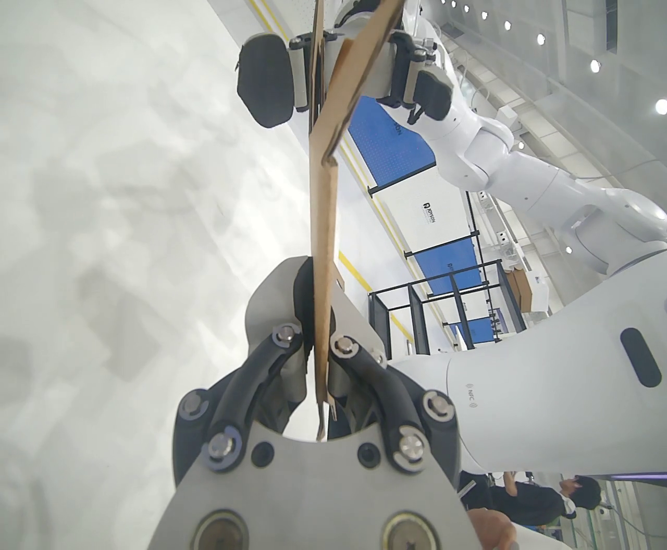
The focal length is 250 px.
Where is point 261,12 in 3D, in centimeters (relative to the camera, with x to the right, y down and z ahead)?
(-49.4, -231.7, 200.1)

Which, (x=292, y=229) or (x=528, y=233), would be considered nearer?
(x=292, y=229)

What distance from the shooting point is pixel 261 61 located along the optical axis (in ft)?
0.562

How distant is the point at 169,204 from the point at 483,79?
7135 mm

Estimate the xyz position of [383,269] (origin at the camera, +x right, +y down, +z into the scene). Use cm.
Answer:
(77.0, -11.7, 295.5)

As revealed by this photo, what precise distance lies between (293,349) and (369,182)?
11.677ft

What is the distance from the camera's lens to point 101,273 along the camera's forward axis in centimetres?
18.2

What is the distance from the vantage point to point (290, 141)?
0.525m

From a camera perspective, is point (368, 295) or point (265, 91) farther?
point (368, 295)

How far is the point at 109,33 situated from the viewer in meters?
0.224

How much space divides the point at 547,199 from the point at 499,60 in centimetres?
692.0

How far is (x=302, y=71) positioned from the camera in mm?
186

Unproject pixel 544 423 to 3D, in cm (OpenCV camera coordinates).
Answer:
(30.9, 19.7, 31.7)

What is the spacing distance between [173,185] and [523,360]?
531mm

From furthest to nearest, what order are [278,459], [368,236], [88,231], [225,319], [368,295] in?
[368,236] > [368,295] > [225,319] > [88,231] > [278,459]

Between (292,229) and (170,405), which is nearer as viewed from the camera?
(170,405)

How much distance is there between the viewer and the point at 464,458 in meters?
0.403

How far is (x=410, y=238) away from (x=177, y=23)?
387.4 cm

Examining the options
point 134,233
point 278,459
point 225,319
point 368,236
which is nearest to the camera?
point 278,459

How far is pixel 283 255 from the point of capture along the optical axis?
1.331 ft

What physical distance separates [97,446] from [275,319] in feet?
0.543

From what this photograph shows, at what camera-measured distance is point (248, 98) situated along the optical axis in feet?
0.610

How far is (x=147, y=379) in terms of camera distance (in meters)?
0.191
